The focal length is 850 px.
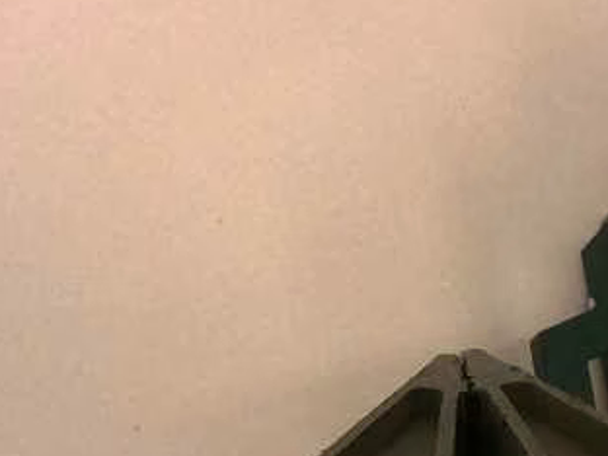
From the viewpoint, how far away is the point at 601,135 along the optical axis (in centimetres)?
37.3

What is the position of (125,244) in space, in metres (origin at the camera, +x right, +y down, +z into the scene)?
(-0.077, 0.007, 0.384)

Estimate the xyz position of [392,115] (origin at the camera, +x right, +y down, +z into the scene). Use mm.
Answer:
(42, -51, 387)

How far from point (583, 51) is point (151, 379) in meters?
0.245

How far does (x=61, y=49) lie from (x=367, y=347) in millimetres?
201

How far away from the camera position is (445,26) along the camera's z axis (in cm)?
39.5

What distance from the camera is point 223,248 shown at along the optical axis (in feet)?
1.243

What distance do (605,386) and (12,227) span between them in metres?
0.262

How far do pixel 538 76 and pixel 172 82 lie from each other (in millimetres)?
170

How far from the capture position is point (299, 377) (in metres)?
0.360

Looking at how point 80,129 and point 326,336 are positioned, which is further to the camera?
point 80,129

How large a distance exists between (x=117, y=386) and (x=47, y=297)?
5.1 cm

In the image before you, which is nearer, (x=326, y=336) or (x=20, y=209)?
(x=326, y=336)

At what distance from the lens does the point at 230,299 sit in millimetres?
373

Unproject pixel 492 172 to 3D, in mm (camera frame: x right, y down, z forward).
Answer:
(86, -25, 375)

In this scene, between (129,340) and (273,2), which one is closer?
(129,340)

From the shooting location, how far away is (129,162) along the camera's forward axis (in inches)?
15.50

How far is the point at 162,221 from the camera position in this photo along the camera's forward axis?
385 mm

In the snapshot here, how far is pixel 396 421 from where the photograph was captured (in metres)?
0.105

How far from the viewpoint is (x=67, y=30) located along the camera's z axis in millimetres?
414

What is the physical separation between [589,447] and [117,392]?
29.8 cm
